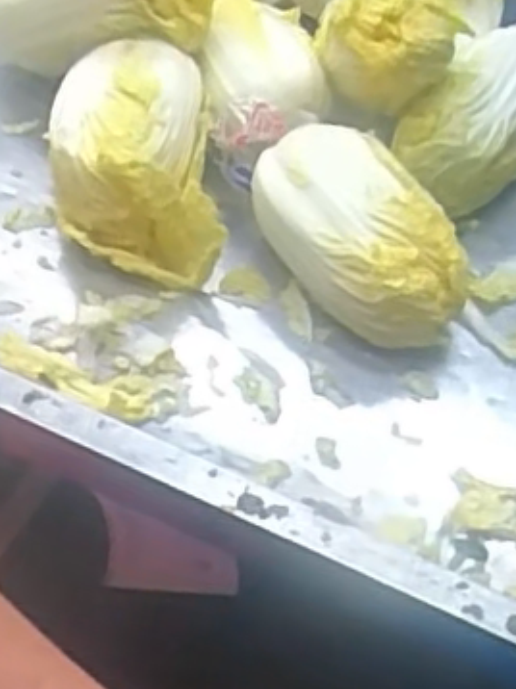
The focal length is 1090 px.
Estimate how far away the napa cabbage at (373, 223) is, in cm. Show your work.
Edges: (264, 150), (441, 343)
Physical size ≈ 13.9 cm
Size in pixels = √((441 - 264)² + (343 - 150)²) = 262 px
Distance = focal length × physical size / size in pixels = 1090 × 13.9 / 262 = 57.8 cm
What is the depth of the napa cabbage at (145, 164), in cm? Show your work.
Edges: (131, 38), (167, 288)
Physical size ≈ 14.0 cm
Size in pixels = √((167 - 131)² + (288 - 38)²) = 253 px
Distance = focal length × physical size / size in pixels = 1090 × 14.0 / 253 = 60.3 cm
